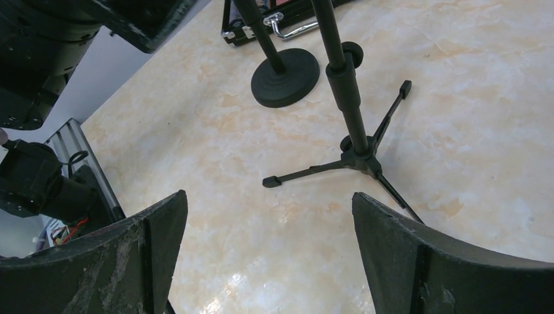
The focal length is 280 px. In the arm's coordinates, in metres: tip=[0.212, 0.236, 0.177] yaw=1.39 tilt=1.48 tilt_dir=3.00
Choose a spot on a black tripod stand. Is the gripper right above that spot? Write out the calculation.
Black tripod stand: pixel (345, 53)
Spot straight below the gripper: (336, 269)
Error right in the picture: about 0.053 m
Error up in the picture: about 0.101 m
Picture right, in the arm's axes = (cos(yaw), sin(yaw)) = (cos(1.39), sin(1.39)) = (0.180, 0.984)
Picture up, in the arm's axes = (-sin(yaw), cos(yaw)) = (-0.984, 0.180)
Move = error right * picture right + error up * picture up = 0.053 * (0.180, 0.984) + 0.101 * (-0.984, 0.180) = (-0.090, 0.070) m
Goal = tip + move = (0.212, 0.236) + (-0.090, 0.070) = (0.122, 0.306) m
Distance to move = sqrt((-0.090)^2 + 0.070^2) = 0.114 m
Lined up (within 0.02 m)? 0.114 >= 0.02, so no
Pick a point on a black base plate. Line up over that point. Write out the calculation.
Black base plate: pixel (279, 89)
Spot straight below the gripper: (336, 269)
Error right in the picture: about -0.048 m
Error up in the picture: about 0.248 m
Picture right, in the arm's axes = (cos(yaw), sin(yaw)) = (cos(1.39), sin(1.39)) = (0.180, 0.984)
Picture up, in the arm's axes = (-sin(yaw), cos(yaw)) = (-0.984, 0.180)
Move = error right * picture right + error up * picture up = -0.048 * (0.180, 0.984) + 0.248 * (-0.984, 0.180) = (-0.253, -0.003) m
Goal = tip + move = (0.212, 0.236) + (-0.253, -0.003) = (-0.041, 0.233) m
Distance to move = sqrt((-0.253)^2 + (-0.003)^2) = 0.253 m
Lined up before moving (within 0.02 m)? 0.253 >= 0.02, so no
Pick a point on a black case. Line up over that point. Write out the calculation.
Black case: pixel (239, 31)
Spot straight below the gripper: (336, 269)
Error right in the picture: about -0.116 m
Error up in the picture: about 0.406 m
Picture right, in the arm's axes = (cos(yaw), sin(yaw)) = (cos(1.39), sin(1.39)) = (0.180, 0.984)
Picture up, in the arm's axes = (-sin(yaw), cos(yaw)) = (-0.984, 0.180)
Move = error right * picture right + error up * picture up = -0.116 * (0.180, 0.984) + 0.406 * (-0.984, 0.180) = (-0.420, -0.041) m
Goal = tip + move = (0.212, 0.236) + (-0.420, -0.041) = (-0.208, 0.195) m
Distance to move = sqrt((-0.420)^2 + (-0.041)^2) = 0.422 m
Lined up before moving (within 0.02 m)? 0.422 >= 0.02, so no
